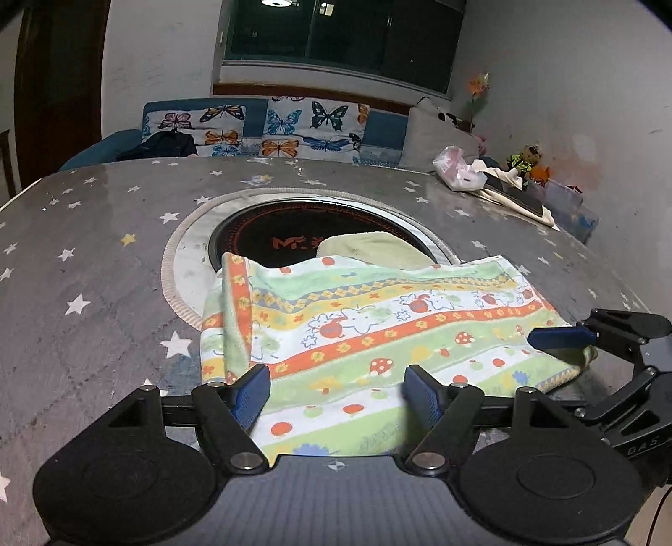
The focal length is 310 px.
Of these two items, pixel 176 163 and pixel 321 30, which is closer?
pixel 176 163

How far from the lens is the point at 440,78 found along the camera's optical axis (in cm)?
239.9

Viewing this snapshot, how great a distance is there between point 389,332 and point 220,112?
181.4cm

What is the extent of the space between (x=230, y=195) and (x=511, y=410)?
404 mm

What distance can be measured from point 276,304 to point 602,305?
0.448 metres

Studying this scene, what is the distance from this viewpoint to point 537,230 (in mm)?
526

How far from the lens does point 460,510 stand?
0.043 metres

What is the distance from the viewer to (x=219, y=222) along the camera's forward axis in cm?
33.0

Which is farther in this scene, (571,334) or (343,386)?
(571,334)

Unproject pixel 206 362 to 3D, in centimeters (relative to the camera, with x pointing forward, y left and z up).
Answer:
(16.9, 7.7, -3.9)

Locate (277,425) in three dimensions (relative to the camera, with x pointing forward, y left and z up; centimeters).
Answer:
(14.0, 2.9, -6.3)

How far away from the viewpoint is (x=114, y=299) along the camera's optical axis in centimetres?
20.4

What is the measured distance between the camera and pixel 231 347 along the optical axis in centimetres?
16.8

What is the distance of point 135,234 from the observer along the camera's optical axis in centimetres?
28.3

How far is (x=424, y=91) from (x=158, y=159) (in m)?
2.737

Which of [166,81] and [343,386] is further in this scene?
[166,81]

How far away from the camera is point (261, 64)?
192.4cm

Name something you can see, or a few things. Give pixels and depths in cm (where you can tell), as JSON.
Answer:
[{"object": "tabletop", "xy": [83, 269], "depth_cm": 22.4}, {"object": "black round hotplate", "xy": [293, 227], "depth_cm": 34.8}, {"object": "dark window", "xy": [336, 34]}]
